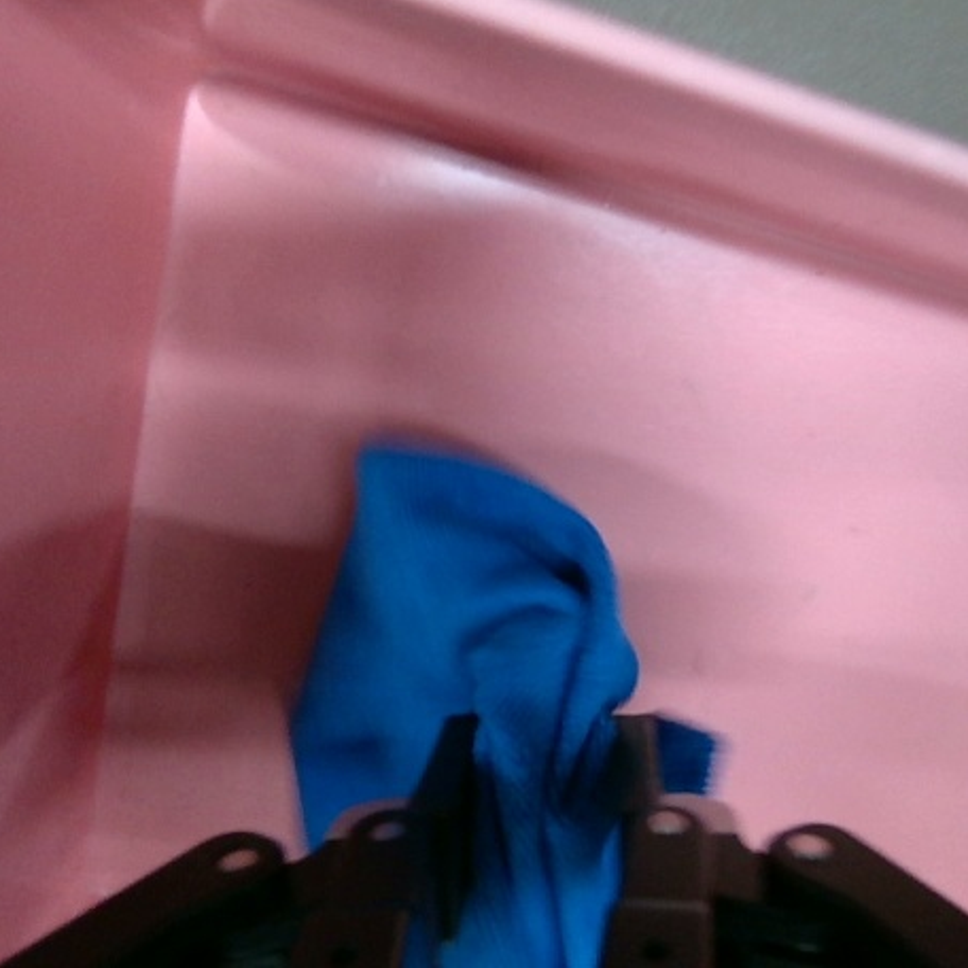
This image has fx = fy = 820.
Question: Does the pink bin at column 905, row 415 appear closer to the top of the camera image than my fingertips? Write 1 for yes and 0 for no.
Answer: 1

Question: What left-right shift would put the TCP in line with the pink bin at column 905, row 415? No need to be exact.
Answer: right 8 centimeters

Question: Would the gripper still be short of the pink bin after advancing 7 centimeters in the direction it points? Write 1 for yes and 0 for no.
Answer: 0

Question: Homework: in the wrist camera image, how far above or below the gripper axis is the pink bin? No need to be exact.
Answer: up 7 centimeters

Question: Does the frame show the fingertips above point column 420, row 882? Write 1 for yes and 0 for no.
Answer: 1

